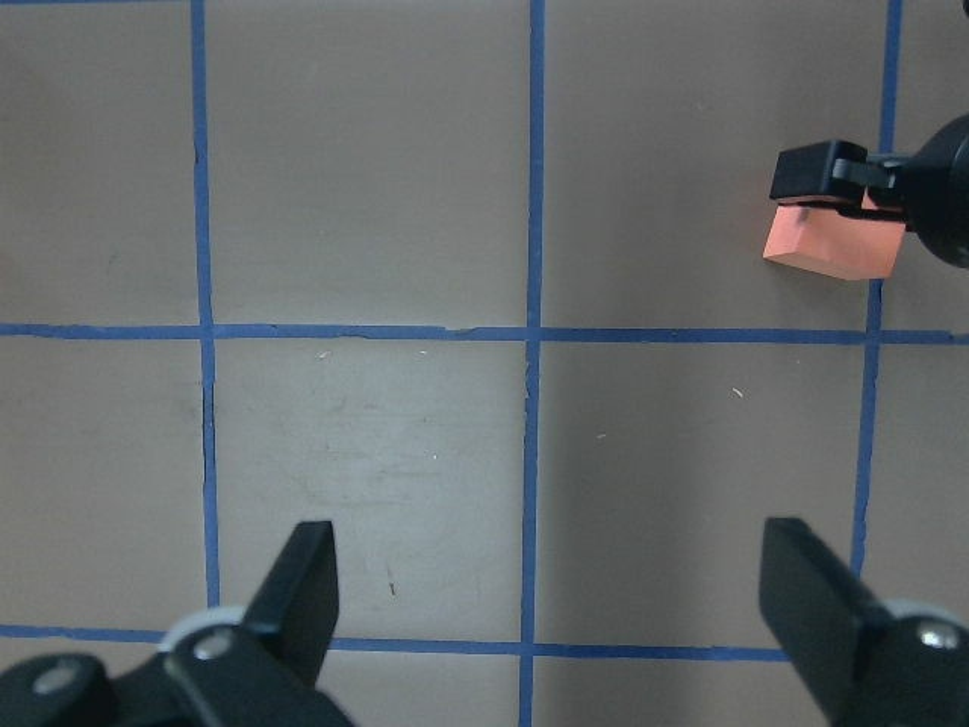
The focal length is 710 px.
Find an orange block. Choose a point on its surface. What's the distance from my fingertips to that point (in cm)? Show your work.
Where the fingertips would meet: at (547, 533), depth ≈ 15.9 cm
Orange block: at (819, 241), depth ≈ 43.9 cm
Forward = object depth − fingertip depth = 43.9 − 15.9 = 28.0 cm
Right of the fingertips ≈ 18.9 cm
Down from the fingertips ≈ -11.3 cm
Total distance = √(forward² + right² + down²) = √(28.0² + 18.9² + (-11.3)²) = 35.6 cm
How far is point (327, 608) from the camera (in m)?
0.136
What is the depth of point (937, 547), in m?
0.517
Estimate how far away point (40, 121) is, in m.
0.510
